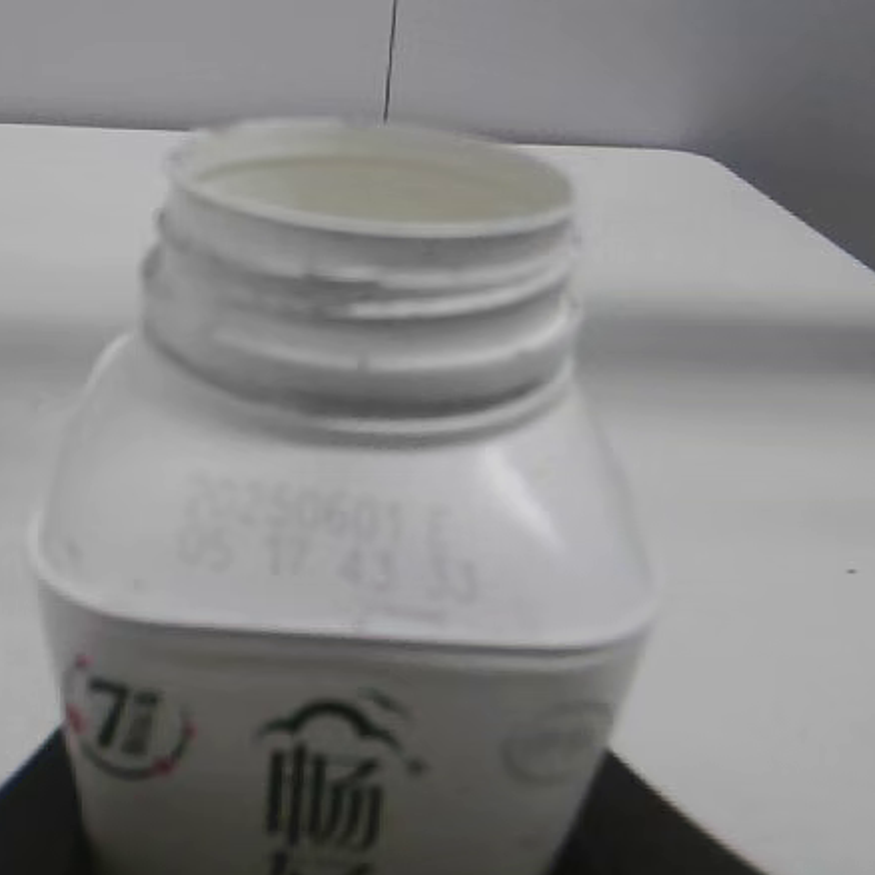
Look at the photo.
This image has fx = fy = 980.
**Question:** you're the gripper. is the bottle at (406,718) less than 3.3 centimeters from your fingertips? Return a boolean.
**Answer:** False

